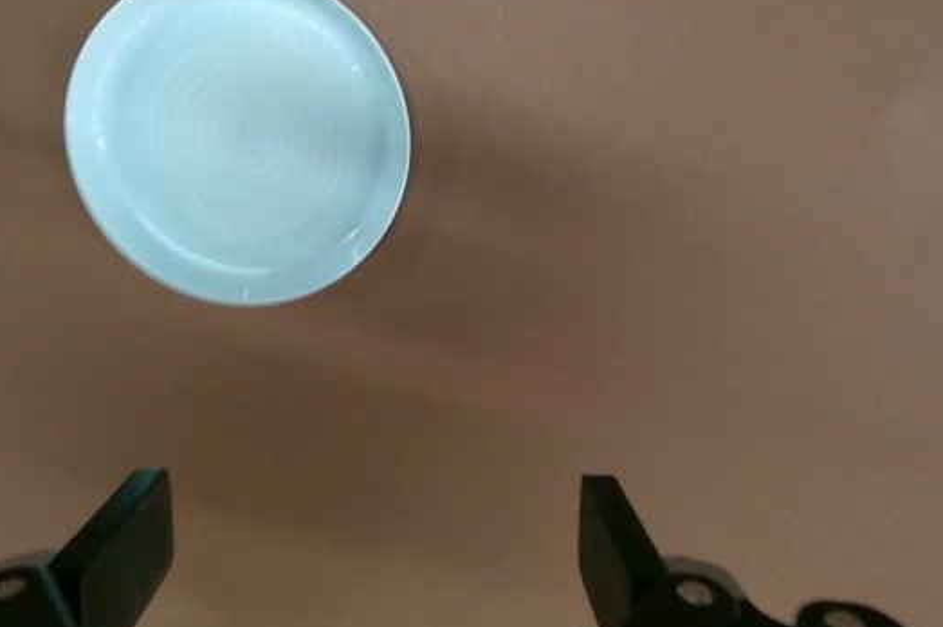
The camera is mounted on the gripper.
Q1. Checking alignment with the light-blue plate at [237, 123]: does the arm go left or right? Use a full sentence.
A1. From the hand's current position, the light-blue plate at [237, 123] is to the left.

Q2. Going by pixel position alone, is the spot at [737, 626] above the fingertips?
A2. No.

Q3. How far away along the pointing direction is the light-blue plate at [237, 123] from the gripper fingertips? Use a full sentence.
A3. The approach depth from the fingertips to the light-blue plate at [237, 123] is about 9.4 inches.

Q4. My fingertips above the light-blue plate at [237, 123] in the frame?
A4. No.

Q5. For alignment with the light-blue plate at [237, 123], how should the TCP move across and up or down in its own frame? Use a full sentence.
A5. Aligning the claw with the light-blue plate at [237, 123] in the gripper frame takes 3.7 inches to the left and 3.8 inches up.

